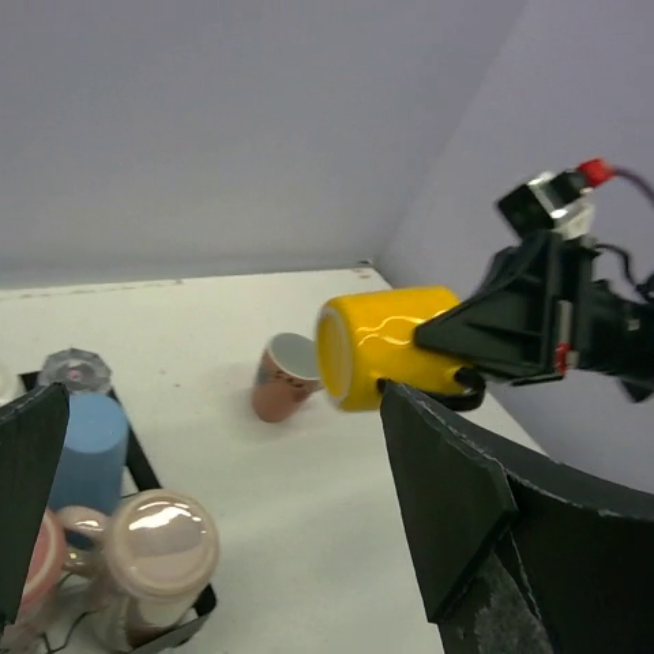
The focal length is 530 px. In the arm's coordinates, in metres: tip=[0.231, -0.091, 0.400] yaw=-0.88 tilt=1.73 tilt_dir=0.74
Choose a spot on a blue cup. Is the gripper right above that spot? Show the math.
Blue cup: at (87, 477)
Going straight down, the gripper lands: below the picture
Gap right in the picture ≈ -0.039 m
Gap up in the picture ≈ 0.150 m
Picture right, in the arm's axes = (cos(yaw), sin(yaw)) = (cos(-0.88), sin(-0.88)) = (0.637, -0.771)
Picture up, in the arm's axes = (-sin(yaw), cos(yaw)) = (0.771, 0.637)
Move = gap right × picture right + gap up × picture up = -0.039 × (0.637, -0.771) + 0.150 × (0.771, 0.637) = (0.091, 0.126) m
New position = tip + move = (0.231, -0.091) + (0.091, 0.126) = (0.322, 0.035) m
Length of the move = √(0.091² + 0.126²) = 0.155 m
Lined up (within 0.02 m)? 0.155 ≥ 0.02, so no
